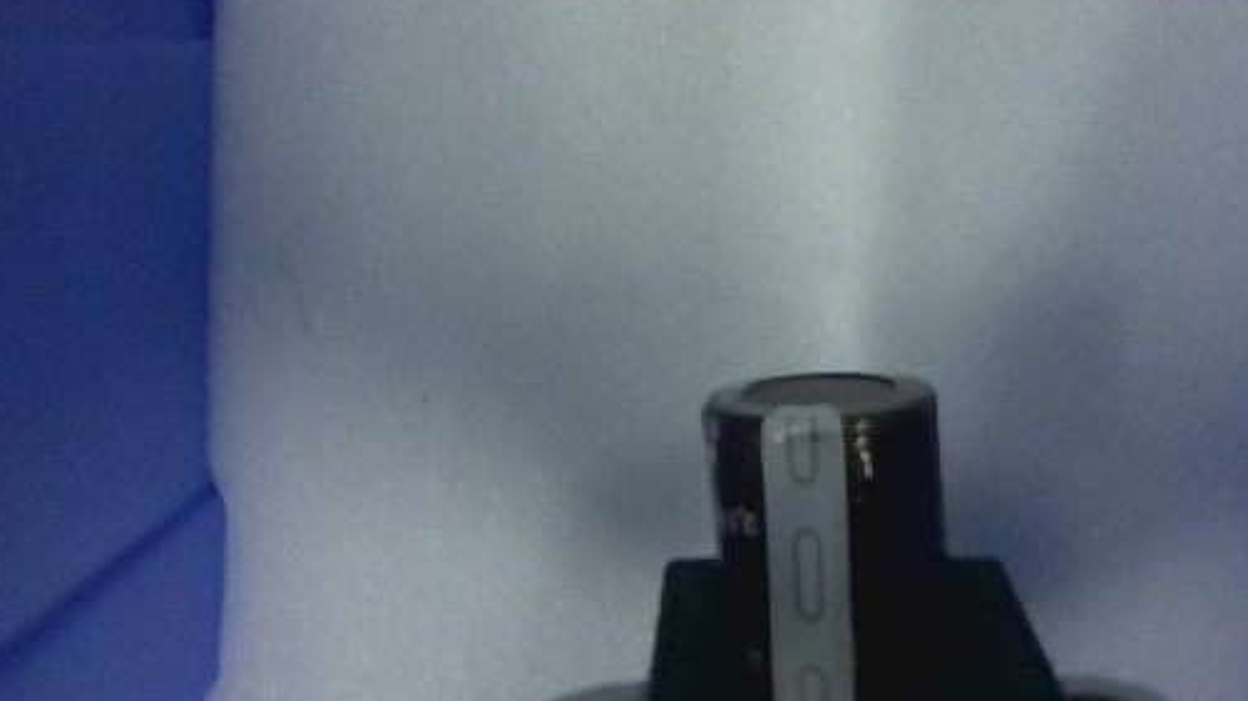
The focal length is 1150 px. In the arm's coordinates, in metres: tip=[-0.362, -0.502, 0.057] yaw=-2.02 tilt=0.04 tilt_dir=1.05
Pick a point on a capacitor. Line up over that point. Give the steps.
Capacitor: at (821, 458)
Spot straight below the gripper: (833, 628)
Error right in the image ~ -0.002 m
Error up in the image ~ 0.031 m
Image right, in the arm's axes = (cos(yaw), sin(yaw)) = (cos(-2.02), sin(-2.02)) = (-0.434, -0.901)
Image up, in the arm's axes = (-sin(yaw), cos(yaw)) = (0.901, -0.434)
Move = error right * image right + error up * image up = -0.002 * (-0.434, -0.901) + 0.031 * (0.901, -0.434) = (0.029, -0.012) m
New position = tip + move = (-0.362, -0.502) + (0.029, -0.012) = (-0.333, -0.514) m
Distance to move = sqrt(0.029**2 + (-0.012)**2) = 0.031 m
Already lined up (within 0.02 m)? 0.031 >= 0.02, so no
